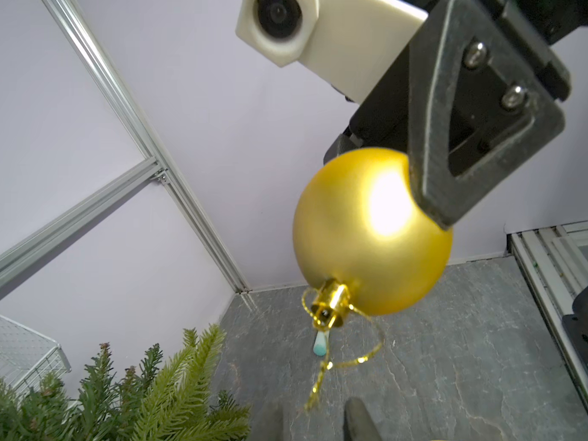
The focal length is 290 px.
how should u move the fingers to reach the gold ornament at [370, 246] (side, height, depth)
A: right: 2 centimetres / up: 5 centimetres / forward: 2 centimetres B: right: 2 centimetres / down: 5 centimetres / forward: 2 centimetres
A
